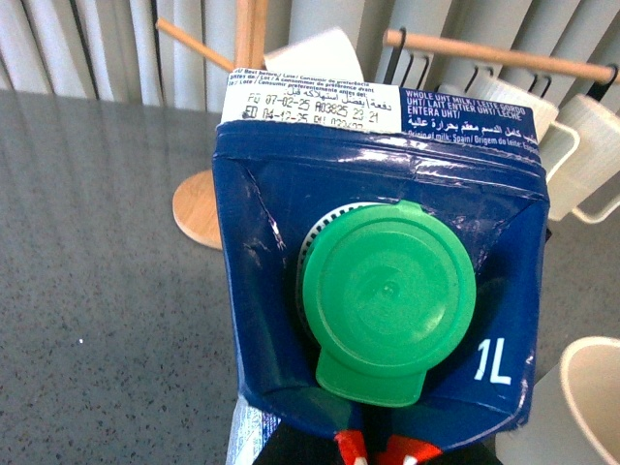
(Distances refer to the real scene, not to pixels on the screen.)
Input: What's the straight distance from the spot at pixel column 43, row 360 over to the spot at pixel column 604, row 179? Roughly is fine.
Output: 480 millimeters
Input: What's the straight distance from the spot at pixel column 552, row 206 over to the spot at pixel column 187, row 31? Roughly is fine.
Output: 464 millimeters
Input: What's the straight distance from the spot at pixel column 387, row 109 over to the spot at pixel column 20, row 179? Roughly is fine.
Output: 420 millimeters
